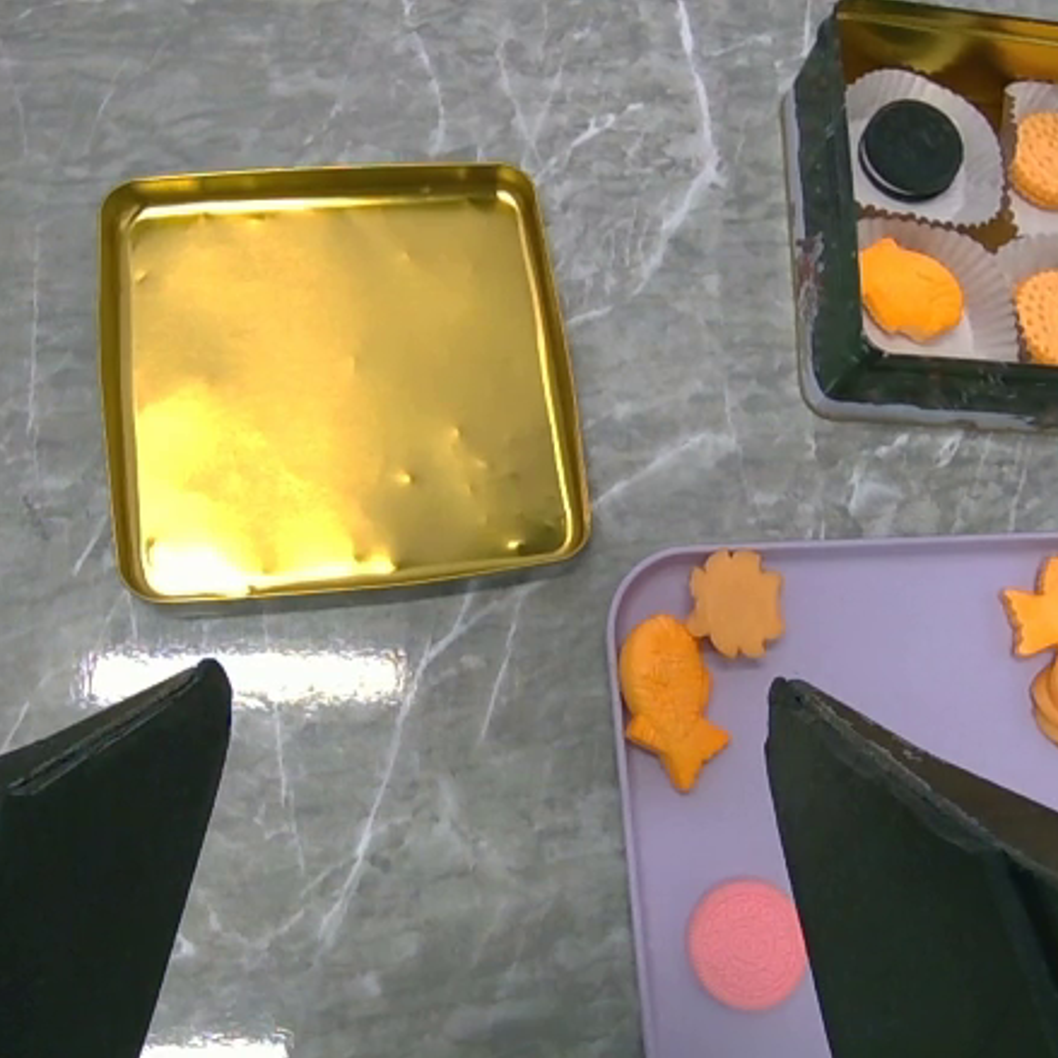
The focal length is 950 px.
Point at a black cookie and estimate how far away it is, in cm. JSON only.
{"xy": [912, 143], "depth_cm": 42.1}
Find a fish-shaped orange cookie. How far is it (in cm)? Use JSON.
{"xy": [666, 683], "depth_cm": 34.1}
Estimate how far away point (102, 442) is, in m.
0.357
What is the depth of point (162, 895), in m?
0.125
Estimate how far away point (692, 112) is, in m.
0.432
